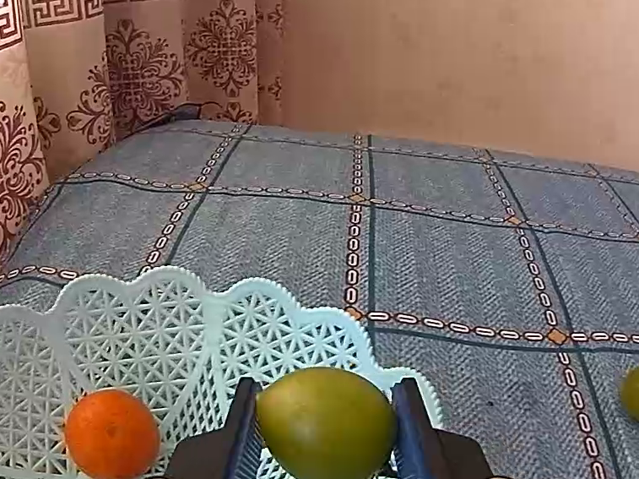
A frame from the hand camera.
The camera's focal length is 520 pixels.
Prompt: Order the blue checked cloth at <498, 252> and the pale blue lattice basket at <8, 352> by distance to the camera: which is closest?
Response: The pale blue lattice basket.

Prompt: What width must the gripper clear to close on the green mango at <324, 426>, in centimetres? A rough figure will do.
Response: ~3cm.

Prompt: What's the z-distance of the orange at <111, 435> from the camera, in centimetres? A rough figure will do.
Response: ~18cm.

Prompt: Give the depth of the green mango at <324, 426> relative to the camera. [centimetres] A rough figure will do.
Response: ~10cm.

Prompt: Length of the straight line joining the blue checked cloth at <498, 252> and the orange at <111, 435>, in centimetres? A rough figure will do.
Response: ~28cm.

